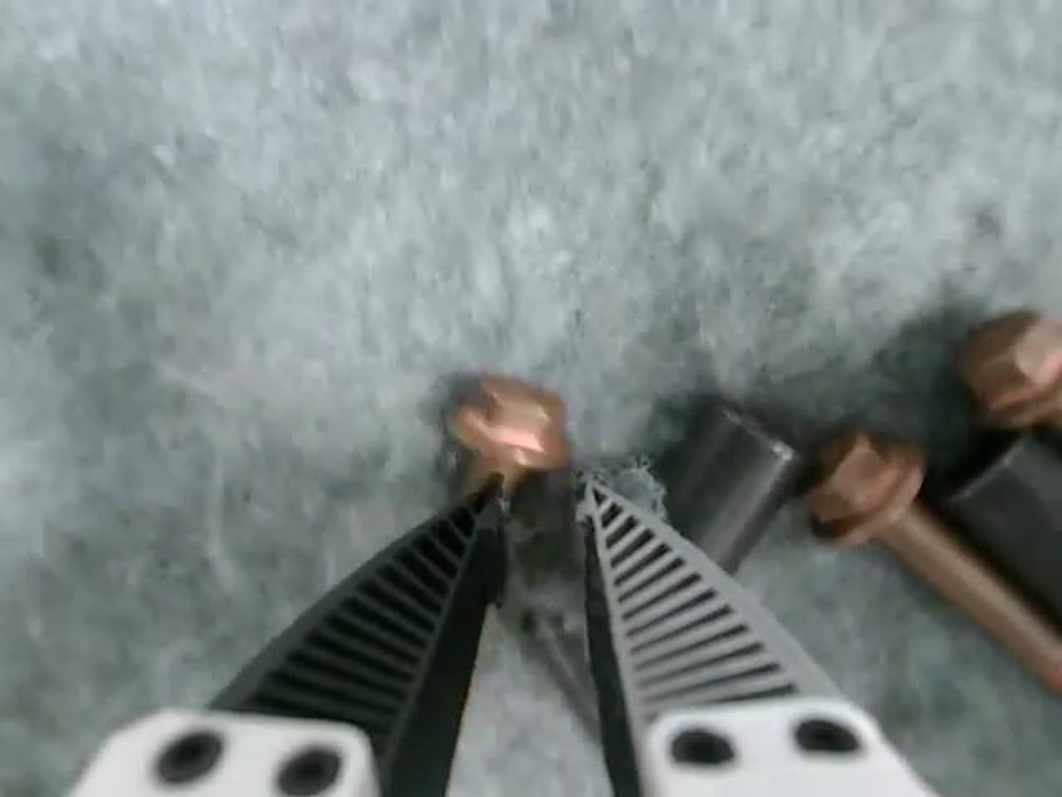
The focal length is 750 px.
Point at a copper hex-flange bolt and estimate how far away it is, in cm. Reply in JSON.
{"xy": [1008, 364], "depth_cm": 10.4}
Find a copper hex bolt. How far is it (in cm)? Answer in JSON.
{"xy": [865, 497], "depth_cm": 10.8}
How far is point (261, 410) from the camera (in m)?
0.135
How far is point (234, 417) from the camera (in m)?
0.136
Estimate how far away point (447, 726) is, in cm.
10.1
